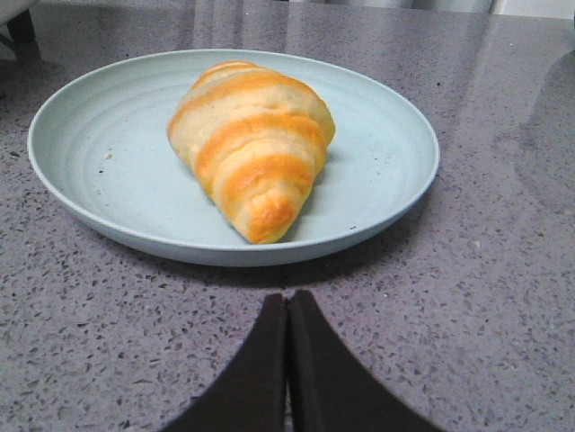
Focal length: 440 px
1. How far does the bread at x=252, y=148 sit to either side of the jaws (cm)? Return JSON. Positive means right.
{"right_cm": -1.6}
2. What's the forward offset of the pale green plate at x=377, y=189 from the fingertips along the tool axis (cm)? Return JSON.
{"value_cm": 12.1}
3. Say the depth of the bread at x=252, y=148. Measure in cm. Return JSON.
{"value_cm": 19.2}
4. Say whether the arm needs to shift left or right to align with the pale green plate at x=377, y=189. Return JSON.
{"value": "right"}
